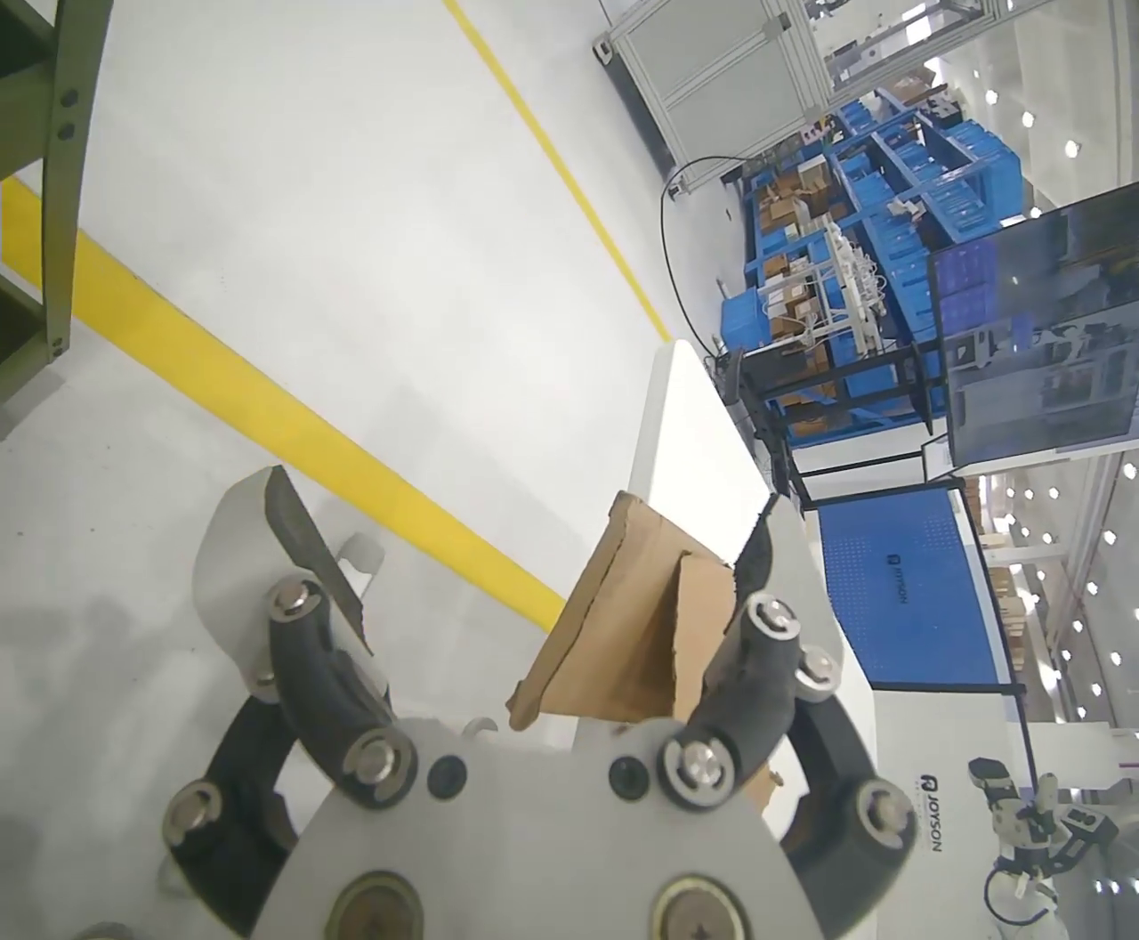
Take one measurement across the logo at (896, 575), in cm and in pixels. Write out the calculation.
Actual size ≈ 36.5 cm
Edges: (892, 554), (902, 604)
Apparent size = √((902 − 892)² + (604 − 554)²) = 51 px
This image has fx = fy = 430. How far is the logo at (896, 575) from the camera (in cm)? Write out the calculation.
Depth = focal length × actual size / apparent size = 430 × 36.5 / 51 = 307.7 cm
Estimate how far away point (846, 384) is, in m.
2.585
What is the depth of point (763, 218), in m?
4.433
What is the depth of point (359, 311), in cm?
79.9
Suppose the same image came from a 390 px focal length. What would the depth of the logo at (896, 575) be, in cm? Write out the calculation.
Depth = focal length × actual size / apparent size = 390 × 36.5 / 51 = 279.1 cm
